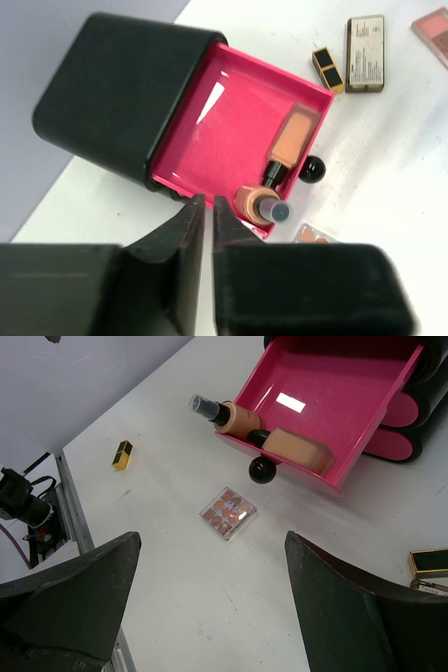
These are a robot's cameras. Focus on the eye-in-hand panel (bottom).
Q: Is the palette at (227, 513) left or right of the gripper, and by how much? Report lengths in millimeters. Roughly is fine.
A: right 11
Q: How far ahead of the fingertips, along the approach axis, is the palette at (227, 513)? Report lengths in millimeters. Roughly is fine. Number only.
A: 183
